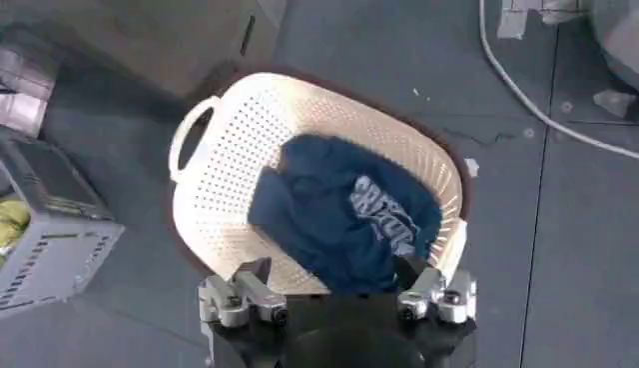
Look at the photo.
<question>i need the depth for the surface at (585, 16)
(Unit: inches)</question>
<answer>14.9 inches</answer>
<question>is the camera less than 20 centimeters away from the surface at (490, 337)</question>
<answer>Nope</answer>
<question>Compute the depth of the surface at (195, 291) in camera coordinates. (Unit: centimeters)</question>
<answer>52.2 centimeters</answer>
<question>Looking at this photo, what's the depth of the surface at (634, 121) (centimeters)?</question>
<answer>35.2 centimeters</answer>
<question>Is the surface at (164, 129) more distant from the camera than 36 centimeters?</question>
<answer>Yep</answer>
